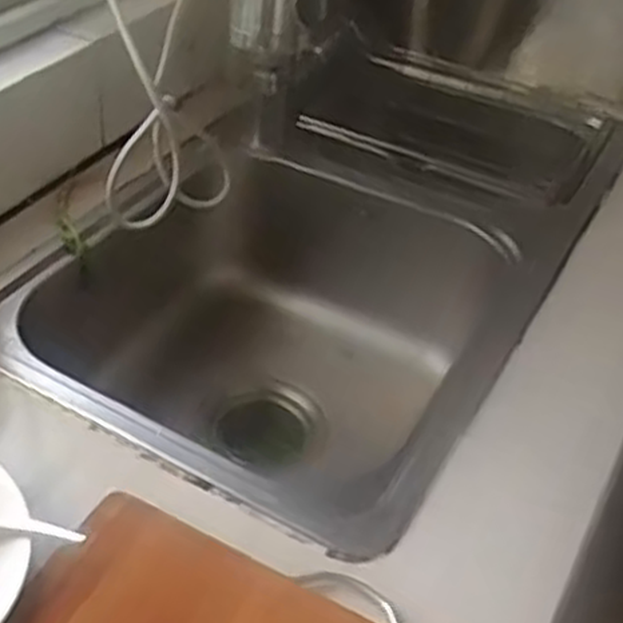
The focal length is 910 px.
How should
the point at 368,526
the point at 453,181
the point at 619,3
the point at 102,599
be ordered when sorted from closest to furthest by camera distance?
the point at 102,599 < the point at 368,526 < the point at 453,181 < the point at 619,3

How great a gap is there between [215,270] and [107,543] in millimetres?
516

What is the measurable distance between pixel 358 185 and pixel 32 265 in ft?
1.217

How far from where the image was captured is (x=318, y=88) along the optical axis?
3.461 ft

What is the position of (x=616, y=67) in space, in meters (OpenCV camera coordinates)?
(0.384, -0.311, 1.196)

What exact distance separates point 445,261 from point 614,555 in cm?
85.9

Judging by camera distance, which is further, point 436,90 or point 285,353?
point 436,90

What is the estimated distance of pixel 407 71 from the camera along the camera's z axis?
1.237 m

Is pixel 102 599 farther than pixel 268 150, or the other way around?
pixel 268 150

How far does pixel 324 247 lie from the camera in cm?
102.2

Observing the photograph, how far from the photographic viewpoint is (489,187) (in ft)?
3.204

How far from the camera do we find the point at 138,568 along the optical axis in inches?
21.99

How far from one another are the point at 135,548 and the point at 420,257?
20.86 inches

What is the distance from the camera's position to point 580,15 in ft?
3.993

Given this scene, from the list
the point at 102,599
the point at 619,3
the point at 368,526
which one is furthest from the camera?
the point at 619,3

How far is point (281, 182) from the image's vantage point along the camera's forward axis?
993mm

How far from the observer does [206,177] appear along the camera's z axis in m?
0.982

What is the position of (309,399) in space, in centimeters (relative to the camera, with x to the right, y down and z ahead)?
(-0.4, 9.8, 103.3)

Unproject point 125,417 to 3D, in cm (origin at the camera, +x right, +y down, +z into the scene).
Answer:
(-14.3, 8.1, 68.5)

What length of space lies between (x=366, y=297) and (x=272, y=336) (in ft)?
0.395

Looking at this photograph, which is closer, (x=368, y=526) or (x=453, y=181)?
(x=368, y=526)

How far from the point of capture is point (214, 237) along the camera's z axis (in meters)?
1.023

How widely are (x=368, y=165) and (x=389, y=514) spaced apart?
493 mm
